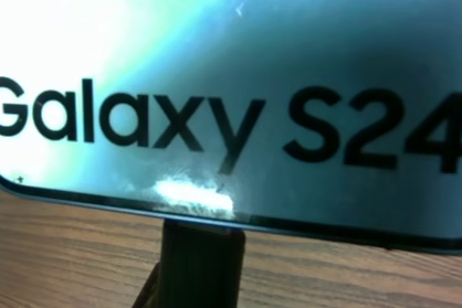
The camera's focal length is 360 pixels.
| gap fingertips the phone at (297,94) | 2.7 inches |
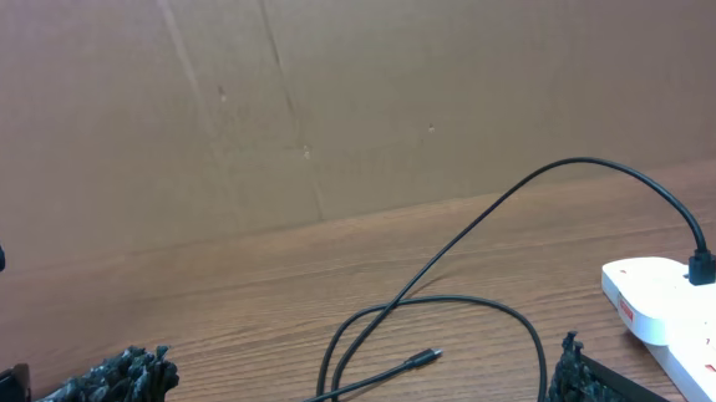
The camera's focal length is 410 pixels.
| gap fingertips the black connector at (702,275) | 11.0 inches |
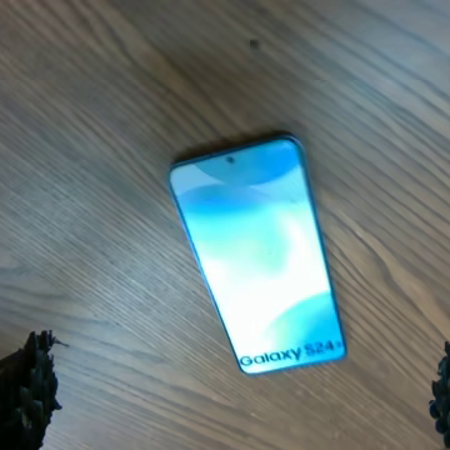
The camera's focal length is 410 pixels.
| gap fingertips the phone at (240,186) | 5.5 inches |
